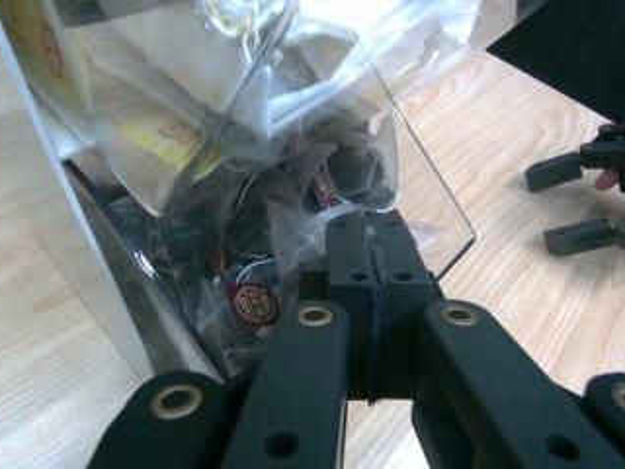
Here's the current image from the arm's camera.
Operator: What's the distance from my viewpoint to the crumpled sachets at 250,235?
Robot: It's 16.4 cm away.
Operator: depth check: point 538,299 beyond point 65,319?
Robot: Yes
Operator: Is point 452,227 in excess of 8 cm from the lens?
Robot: Yes
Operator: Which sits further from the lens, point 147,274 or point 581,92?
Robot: Point 581,92, I'd say.
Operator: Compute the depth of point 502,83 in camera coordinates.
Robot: Close to 45.2 cm.
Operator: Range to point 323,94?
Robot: Roughly 8.4 cm from the viewpoint.
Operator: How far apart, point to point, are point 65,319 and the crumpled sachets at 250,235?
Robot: I get 11.9 cm.
